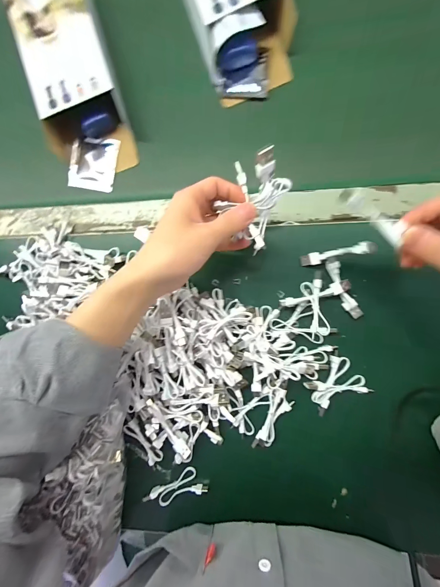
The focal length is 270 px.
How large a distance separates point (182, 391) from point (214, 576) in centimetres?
16.1

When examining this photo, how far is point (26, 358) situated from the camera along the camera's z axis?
0.712 ft

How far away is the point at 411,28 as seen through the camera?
45.7 cm

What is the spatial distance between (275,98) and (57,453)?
0.70 m

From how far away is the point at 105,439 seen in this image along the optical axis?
0.949 feet

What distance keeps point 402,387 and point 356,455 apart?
0.333 ft

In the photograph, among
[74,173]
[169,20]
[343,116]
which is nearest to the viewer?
[74,173]

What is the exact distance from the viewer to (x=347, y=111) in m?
0.55

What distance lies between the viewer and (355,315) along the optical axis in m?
0.32

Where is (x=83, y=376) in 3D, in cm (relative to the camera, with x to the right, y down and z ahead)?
(-11.7, 7.1, 23.0)

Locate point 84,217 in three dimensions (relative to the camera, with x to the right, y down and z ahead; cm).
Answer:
(-18.7, -10.5, 37.3)

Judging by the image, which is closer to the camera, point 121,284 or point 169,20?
point 121,284

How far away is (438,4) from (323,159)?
10.30 inches

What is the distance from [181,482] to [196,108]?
66.2 centimetres

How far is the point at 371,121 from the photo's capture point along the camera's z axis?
0.53 metres

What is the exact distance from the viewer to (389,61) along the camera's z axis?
1.603ft

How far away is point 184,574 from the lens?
0.792 ft

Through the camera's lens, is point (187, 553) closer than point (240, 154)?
Yes

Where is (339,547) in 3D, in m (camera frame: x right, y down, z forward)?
(0.124, 0.264, 0.281)

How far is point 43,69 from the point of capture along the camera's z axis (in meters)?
0.33

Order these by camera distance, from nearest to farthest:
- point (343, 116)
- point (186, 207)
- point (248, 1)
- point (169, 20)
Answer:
point (186, 207)
point (248, 1)
point (169, 20)
point (343, 116)

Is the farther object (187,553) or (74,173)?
(74,173)

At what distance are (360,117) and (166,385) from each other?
615 millimetres
